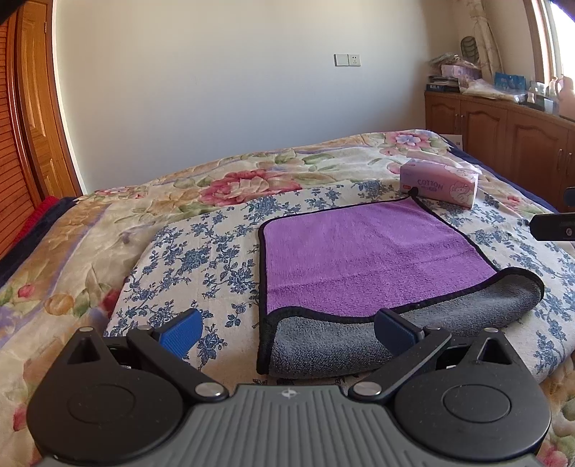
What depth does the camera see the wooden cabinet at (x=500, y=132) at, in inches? 39.4 in from the camera.
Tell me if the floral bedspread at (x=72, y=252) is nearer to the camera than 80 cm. Yes
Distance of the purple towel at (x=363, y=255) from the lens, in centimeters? 33.7 cm, roughly.
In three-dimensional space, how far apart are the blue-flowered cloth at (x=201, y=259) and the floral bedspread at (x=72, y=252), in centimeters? Around 37.8 cm.
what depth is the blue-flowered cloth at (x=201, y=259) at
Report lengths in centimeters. I'd estimate 38.8 cm.
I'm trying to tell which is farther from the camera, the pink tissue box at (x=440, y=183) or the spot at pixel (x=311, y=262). The pink tissue box at (x=440, y=183), I'd say.
